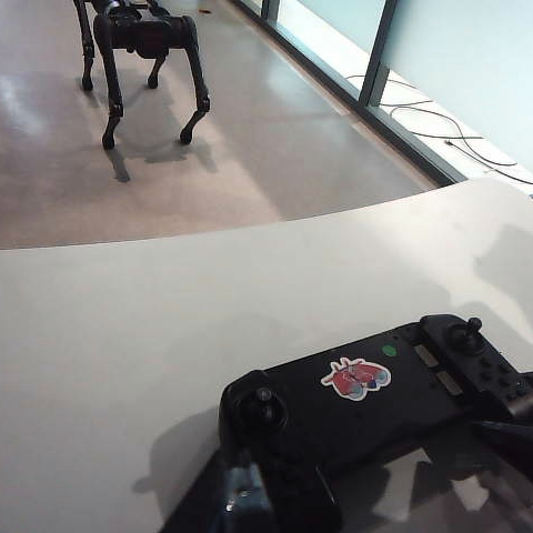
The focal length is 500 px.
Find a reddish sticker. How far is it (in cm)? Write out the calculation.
Position in the image: (355, 376)
Endpoints: (332, 370), (380, 387)
Apparent size = √((380 - 332)² + (387 - 370)²) = 51 px
Physical size ≈ 3.5 cm
Depth = focal length · physical size / apparent size = 500 · 3.5 / 51 = 34.3 cm
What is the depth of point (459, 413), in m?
0.346
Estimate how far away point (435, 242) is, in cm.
53.3
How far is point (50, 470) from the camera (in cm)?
30.0
